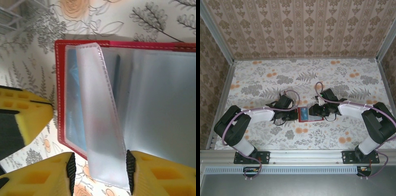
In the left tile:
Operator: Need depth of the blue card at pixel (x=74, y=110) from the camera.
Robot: Maybe 14.4 centimetres.
